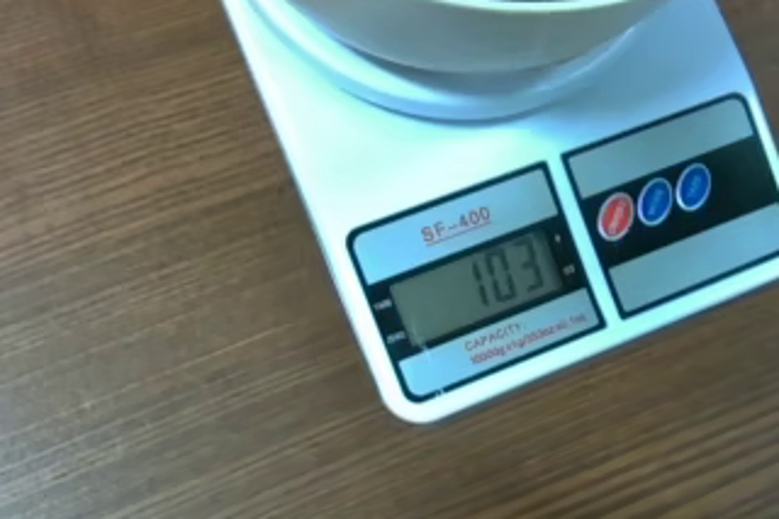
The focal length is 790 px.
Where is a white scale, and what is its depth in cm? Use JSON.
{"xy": [548, 205], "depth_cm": 24.6}
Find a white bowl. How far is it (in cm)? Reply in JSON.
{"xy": [429, 30], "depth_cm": 17.6}
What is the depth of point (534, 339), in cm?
24.5
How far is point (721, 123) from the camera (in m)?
0.256
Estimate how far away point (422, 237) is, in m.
0.239
